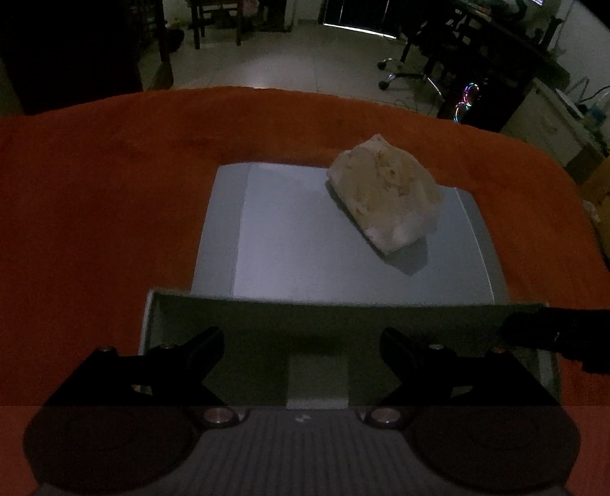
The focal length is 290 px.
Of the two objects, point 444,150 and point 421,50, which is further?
point 421,50

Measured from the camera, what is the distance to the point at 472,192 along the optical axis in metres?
0.441

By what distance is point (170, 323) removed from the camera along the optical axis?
0.610ft

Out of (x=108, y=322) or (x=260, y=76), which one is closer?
(x=108, y=322)

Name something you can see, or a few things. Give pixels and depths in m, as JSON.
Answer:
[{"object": "pale tiled floor", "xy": [266, 50], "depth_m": 1.548}, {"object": "orange fuzzy cloth", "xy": [95, 183], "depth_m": 0.357}]

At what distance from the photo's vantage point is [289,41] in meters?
1.671

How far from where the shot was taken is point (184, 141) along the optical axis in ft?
1.345

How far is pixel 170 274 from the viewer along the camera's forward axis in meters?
0.314

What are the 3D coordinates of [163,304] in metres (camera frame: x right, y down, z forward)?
(-0.091, 0.025, 0.172)

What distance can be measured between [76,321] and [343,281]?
337mm

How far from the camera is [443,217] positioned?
399 millimetres

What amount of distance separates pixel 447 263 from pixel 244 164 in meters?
0.324

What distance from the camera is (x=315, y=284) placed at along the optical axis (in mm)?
326

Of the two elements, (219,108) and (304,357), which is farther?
(219,108)

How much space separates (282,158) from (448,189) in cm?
28.2

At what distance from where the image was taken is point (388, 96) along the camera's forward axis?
1351 mm

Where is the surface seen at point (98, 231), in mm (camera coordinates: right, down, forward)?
(-283, -50, 324)

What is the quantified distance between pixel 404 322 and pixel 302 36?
2449 mm
